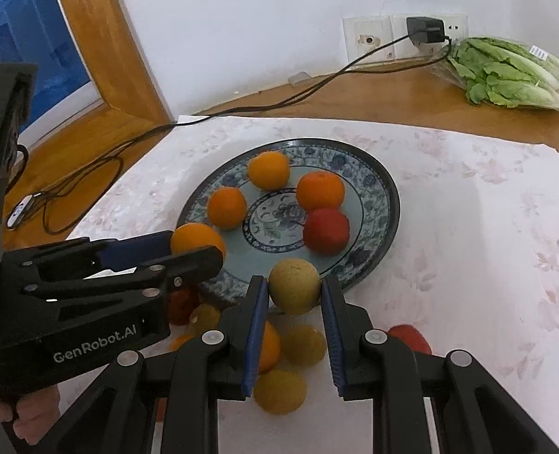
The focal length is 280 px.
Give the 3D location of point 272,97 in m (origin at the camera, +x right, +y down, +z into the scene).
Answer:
(-0.013, -0.205, 0.417)

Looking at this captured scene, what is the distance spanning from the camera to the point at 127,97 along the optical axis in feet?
1.290

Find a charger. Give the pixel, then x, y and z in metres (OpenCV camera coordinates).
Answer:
(424, 29), at (0.218, -0.300, 0.313)

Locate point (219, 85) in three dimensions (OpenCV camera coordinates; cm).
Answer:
(-10.4, -23.6, 42.8)

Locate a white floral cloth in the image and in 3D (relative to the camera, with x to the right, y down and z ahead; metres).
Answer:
(502, 247), at (0.155, 0.017, 0.154)

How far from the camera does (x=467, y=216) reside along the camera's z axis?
7.07 inches

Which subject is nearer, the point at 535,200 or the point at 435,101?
the point at 535,200

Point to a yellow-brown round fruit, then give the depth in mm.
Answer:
(294, 286), 114 mm

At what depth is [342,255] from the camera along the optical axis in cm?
18.4

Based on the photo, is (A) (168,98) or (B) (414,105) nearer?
(B) (414,105)

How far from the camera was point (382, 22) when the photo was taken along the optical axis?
1.192 ft

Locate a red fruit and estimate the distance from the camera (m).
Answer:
(326,231), 0.174 m

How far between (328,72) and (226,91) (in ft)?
0.583

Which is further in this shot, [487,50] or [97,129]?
[97,129]

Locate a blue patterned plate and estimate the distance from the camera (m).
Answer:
(378, 197), 0.203 m

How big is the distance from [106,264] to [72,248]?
0.025m

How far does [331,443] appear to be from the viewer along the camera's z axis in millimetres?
115

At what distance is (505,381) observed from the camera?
102mm

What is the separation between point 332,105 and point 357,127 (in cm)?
7.3

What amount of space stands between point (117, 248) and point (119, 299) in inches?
3.17

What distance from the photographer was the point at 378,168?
0.213 m

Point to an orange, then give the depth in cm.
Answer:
(196, 240), 16.9 cm

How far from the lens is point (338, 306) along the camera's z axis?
0.305 feet
